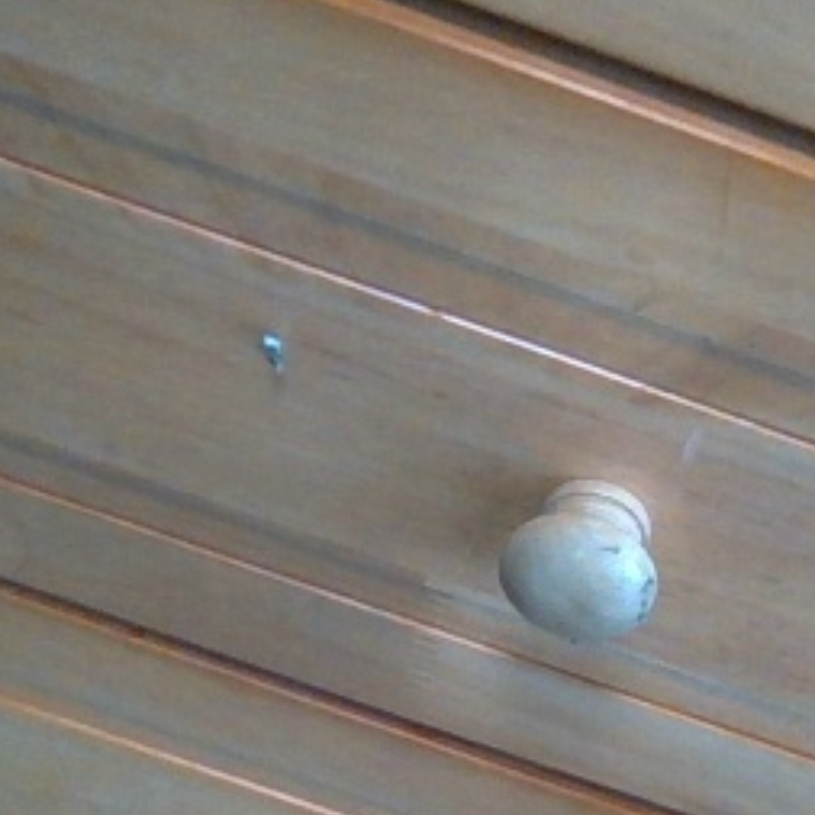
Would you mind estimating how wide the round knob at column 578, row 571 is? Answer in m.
0.024 meters

